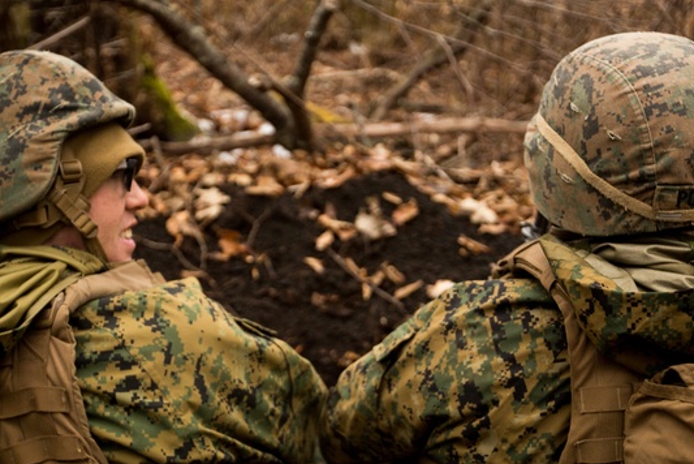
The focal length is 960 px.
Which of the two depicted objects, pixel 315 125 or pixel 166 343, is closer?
pixel 166 343

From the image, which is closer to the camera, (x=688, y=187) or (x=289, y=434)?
(x=688, y=187)

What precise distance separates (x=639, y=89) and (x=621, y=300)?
0.54 m

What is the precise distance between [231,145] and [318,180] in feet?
2.20

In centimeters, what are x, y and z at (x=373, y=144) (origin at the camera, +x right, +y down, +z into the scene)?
(16, -55, 607)

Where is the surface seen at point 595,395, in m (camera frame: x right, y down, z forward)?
(0.62, 0.41, 2.37)

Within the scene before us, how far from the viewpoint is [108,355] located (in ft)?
8.27

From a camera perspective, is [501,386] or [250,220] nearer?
[501,386]

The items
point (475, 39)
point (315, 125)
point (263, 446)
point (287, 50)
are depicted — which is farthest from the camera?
point (287, 50)

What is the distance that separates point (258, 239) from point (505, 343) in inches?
102

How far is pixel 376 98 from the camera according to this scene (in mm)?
7665

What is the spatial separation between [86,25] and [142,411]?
11.3 ft

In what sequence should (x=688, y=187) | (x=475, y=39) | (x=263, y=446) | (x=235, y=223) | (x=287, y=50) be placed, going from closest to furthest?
(x=688, y=187), (x=263, y=446), (x=235, y=223), (x=475, y=39), (x=287, y=50)

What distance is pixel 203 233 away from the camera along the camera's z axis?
4.97 meters

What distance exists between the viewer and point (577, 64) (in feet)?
8.27

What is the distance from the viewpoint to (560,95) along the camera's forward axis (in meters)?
2.52

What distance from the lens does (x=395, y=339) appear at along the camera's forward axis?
2.72 m

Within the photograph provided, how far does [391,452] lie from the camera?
9.37ft

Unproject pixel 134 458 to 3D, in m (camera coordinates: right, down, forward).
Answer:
(-0.56, 0.60, 2.51)

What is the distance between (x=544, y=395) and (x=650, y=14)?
4.36 metres

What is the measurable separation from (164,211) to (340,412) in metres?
2.52

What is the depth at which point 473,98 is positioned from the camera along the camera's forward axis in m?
7.36

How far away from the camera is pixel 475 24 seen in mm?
5079
